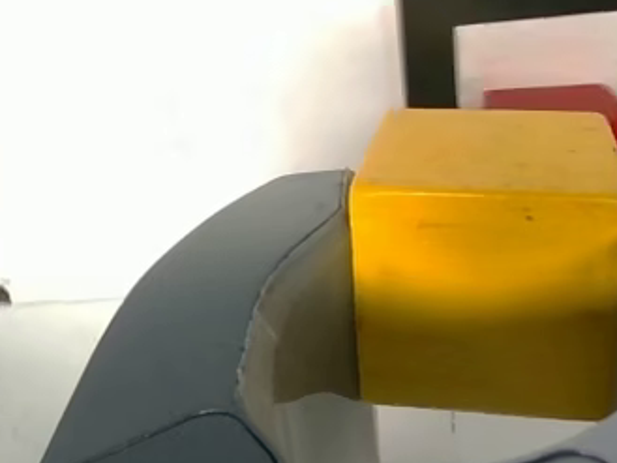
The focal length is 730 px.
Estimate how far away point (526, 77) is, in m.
0.244
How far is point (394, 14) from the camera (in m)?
0.235
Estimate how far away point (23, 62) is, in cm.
24.5
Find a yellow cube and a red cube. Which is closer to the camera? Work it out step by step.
Yellow cube: pixel (492, 259), depth ≈ 10.4 cm
Red cube: pixel (554, 98), depth ≈ 23.7 cm
Comparison: 10.4 < 23.7
Closer to the camera: yellow cube
